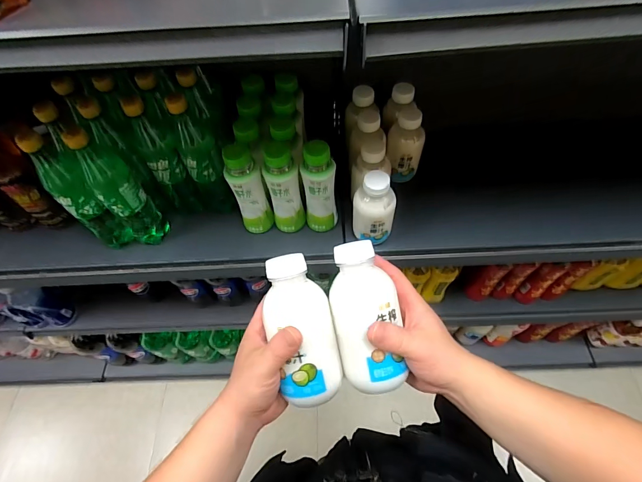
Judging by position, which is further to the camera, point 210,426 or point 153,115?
point 153,115

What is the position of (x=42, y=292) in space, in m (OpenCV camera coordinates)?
(-0.704, 0.130, 0.872)

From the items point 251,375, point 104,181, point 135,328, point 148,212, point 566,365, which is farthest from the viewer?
point 566,365

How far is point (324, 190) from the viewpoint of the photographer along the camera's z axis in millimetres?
550

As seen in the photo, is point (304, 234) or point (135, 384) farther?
point (135, 384)

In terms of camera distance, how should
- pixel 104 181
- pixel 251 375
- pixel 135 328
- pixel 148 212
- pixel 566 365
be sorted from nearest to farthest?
1. pixel 251 375
2. pixel 104 181
3. pixel 148 212
4. pixel 135 328
5. pixel 566 365

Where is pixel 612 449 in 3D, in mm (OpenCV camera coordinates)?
(228, 163, 269)

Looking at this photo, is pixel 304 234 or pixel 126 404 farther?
pixel 126 404

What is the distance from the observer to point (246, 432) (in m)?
0.330

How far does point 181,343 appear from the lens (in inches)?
45.53

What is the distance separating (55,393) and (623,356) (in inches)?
86.29

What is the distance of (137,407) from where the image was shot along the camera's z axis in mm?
1346

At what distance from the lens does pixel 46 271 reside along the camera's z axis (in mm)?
624

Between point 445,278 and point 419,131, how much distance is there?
0.388 m

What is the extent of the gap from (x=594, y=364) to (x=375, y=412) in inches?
33.01

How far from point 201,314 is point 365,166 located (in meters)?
0.741

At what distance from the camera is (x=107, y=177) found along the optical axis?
0.517 meters

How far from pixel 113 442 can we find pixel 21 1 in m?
1.498

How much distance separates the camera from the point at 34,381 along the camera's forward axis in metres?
1.425

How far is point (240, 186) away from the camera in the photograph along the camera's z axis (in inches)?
21.38

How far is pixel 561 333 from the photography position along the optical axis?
1213 mm

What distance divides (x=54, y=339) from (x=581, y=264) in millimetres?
1576

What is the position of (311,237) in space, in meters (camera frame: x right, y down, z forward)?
(-0.019, -0.007, 0.655)
